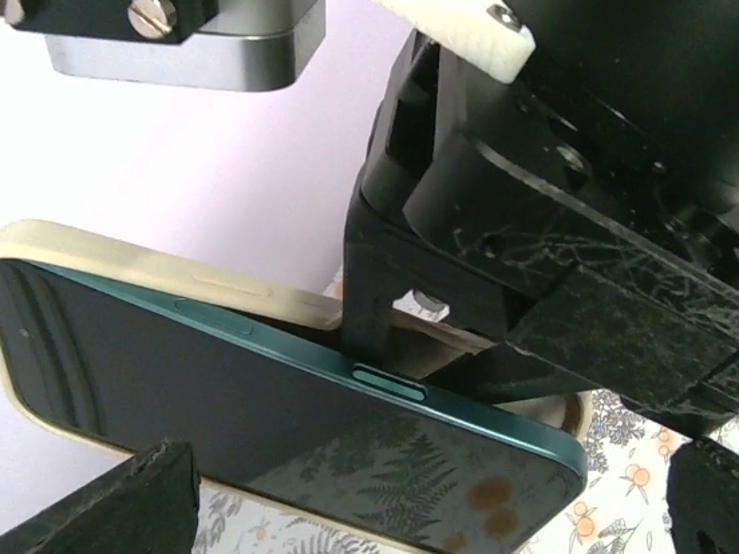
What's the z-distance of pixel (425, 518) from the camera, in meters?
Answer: In camera coordinates, pixel (425, 518) has a depth of 0.150 m.
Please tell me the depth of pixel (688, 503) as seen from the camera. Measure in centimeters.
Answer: Pixel (688, 503) appears at a camera distance of 8.4 cm.
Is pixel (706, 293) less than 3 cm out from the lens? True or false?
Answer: false
